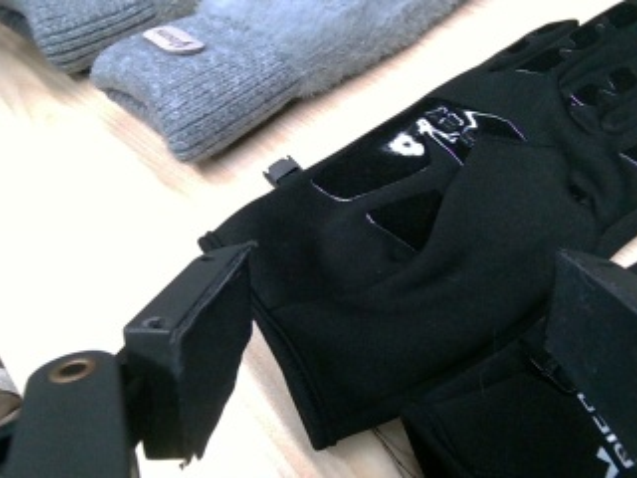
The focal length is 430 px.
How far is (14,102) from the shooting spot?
24.7cm

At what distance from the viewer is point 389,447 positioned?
4.67 inches

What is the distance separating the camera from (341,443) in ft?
0.399

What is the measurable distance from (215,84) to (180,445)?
143 millimetres

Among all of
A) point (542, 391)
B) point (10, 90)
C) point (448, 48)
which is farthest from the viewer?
point (10, 90)

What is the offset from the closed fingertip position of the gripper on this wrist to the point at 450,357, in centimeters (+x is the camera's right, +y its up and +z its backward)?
(1.7, -2.5, -0.2)

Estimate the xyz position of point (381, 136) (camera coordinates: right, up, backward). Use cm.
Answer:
(2.6, 4.2, -17.5)

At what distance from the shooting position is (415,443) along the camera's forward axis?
11.0cm

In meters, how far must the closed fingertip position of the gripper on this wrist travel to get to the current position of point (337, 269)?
0.028

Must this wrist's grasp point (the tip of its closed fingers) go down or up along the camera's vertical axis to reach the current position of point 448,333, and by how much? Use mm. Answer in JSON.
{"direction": "down", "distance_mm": 19}

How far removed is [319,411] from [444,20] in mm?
201

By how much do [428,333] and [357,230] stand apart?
0.045 metres

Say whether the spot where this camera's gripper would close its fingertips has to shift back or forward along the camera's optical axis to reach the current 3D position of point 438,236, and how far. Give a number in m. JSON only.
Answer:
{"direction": "forward", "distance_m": 0.024}

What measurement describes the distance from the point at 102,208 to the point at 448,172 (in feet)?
0.471

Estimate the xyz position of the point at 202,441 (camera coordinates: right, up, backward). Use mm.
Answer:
(-19, -34, -74)

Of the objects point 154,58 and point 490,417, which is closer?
point 490,417

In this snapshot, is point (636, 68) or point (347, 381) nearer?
point (347, 381)

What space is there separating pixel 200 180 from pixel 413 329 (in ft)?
0.379

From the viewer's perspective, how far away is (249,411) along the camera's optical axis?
0.132 meters

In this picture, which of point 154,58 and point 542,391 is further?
point 154,58

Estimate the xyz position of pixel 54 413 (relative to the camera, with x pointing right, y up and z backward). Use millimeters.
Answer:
(-32, -21, -55)

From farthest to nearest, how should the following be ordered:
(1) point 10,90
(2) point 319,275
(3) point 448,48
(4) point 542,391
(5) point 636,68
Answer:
(1) point 10,90
(3) point 448,48
(5) point 636,68
(2) point 319,275
(4) point 542,391

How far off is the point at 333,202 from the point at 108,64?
0.118 metres

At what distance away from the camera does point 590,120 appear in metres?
0.152

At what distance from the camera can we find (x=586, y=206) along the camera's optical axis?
0.134 meters

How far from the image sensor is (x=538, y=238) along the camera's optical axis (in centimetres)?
12.9

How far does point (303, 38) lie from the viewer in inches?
7.28
